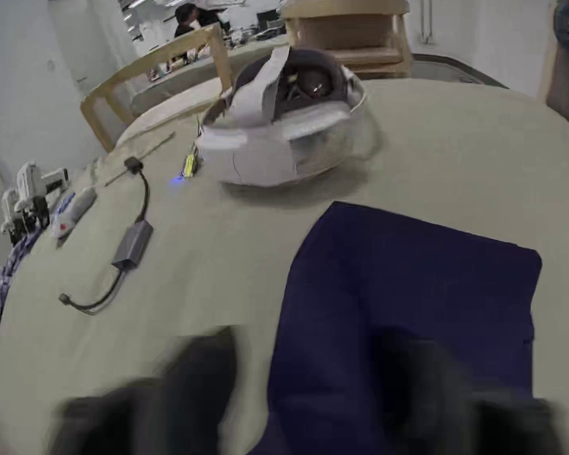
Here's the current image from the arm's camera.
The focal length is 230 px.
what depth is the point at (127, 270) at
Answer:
Approximately 8.0 in.
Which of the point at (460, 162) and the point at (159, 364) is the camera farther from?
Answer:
The point at (460, 162) is farther.
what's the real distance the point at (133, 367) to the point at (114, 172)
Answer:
Around 17.6 in.
